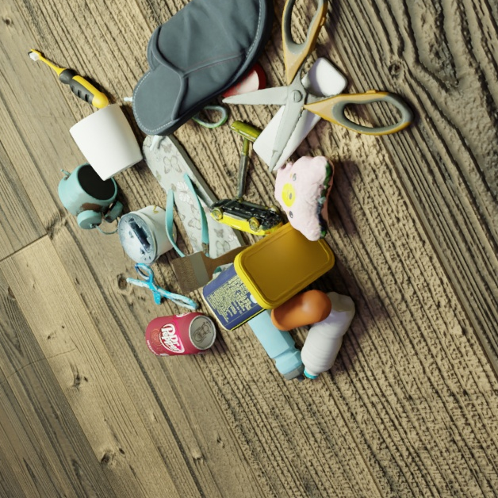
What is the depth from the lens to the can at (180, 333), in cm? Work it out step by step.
Opposite edges: (145, 339), (216, 330)
True size parallel to the image plane ≈ 11.1 cm
Size in the image = √((216 - 145)² + (339 - 330)²) = 72 px
Focal length ≈ 730 px
Depth = focal length · true size / size in the image = 730 · 11.1 / 72 = 112.5 cm
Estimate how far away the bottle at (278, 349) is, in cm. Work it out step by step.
Opposite edges: (259, 313), (301, 378)
True size parallel to the image plane ≈ 10.5 cm
Size in the image = √((301 - 259)² + (378 - 313)²) = 77 px
Depth = focal length · true size / size in the image = 730 · 10.5 / 77 = 99.5 cm
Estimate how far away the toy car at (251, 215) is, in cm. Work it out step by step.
Opposite edges: (210, 204), (281, 226)
True size parallel to the image plane ≈ 9.6 cm
Size in the image = √((281 - 210)² + (226 - 204)²) = 74 px
Depth = focal length · true size / size in the image = 730 · 9.6 / 74 = 94.7 cm
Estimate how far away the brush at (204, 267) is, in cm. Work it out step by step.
Opposite edges: (173, 271), (245, 247)
True size parallel to the image plane ≈ 9.8 cm
Size in the image = √((245 - 173)² + (271 - 247)²) = 76 px
Depth = focal length · true size / size in the image = 730 · 9.8 / 76 = 94.1 cm
